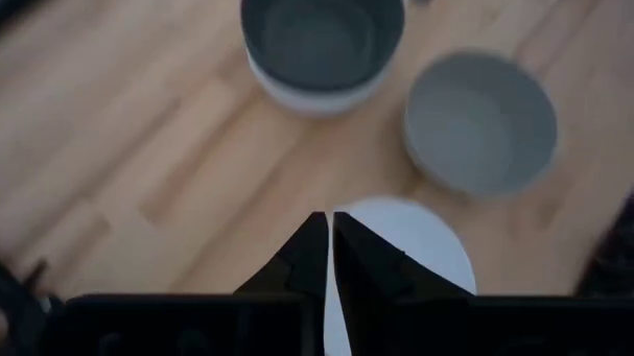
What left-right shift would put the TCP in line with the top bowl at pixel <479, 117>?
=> 21 centimeters right
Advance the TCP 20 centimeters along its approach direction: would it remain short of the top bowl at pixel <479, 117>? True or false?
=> True
